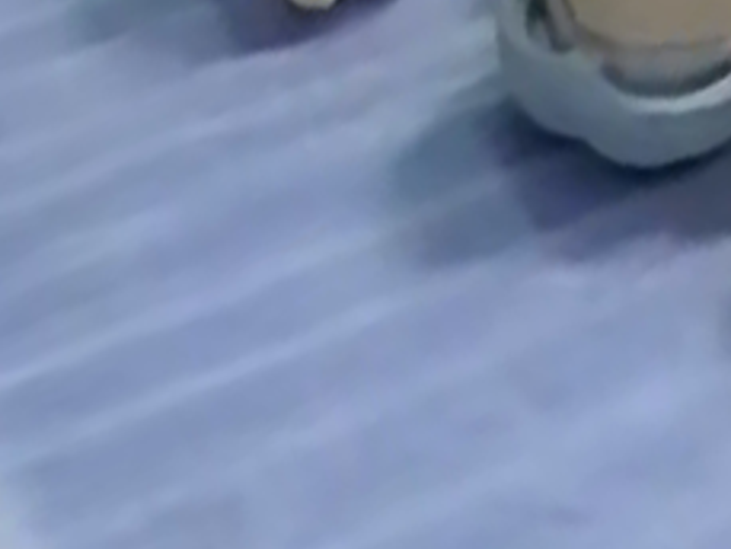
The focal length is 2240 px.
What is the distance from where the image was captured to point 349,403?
18.8cm

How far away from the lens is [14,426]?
18.3cm

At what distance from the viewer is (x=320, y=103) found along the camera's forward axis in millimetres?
214

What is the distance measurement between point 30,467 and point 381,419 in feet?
0.096

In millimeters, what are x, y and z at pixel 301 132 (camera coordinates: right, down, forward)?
(-6, -13, 211)

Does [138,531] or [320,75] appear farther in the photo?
[320,75]

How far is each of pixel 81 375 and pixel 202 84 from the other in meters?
0.039

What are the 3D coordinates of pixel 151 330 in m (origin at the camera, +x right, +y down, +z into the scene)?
(-0.018, 0.005, 0.192)

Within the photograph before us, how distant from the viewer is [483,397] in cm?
19.0

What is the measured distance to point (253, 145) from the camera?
8.23 inches

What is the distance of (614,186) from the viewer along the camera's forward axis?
0.211 meters

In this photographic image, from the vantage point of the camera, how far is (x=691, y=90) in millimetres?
203

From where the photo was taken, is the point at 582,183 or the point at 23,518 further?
the point at 582,183

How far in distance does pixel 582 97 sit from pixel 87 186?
45 millimetres

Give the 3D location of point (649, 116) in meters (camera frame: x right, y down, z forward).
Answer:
(0.025, -0.014, 0.202)

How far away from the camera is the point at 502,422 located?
0.188 metres

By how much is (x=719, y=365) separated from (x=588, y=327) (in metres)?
0.012

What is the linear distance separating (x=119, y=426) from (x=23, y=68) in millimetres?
49

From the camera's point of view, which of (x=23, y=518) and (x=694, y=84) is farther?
(x=694, y=84)

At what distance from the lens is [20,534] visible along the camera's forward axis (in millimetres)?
175

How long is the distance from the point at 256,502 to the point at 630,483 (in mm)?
30
